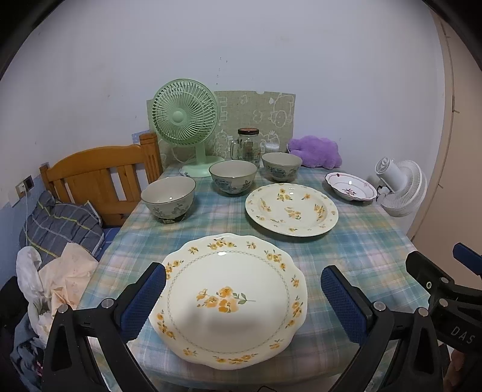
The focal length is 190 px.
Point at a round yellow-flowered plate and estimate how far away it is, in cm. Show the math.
Pixel: (293, 210)
Opposite edges: (245, 201), (338, 217)
Size in pixels = √((338 − 245)² + (217 − 201)²) = 94 px
True size ≈ 20.2 cm
Distance = focal length × true size / size in pixels = 190 × 20.2 / 94 = 40.8 cm
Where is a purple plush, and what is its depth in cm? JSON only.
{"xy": [317, 153], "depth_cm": 63.5}
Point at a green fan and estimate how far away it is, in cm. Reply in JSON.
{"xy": [184, 115], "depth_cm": 43.7}
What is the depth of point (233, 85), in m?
0.574
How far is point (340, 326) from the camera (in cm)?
19.3
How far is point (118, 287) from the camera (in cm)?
24.0
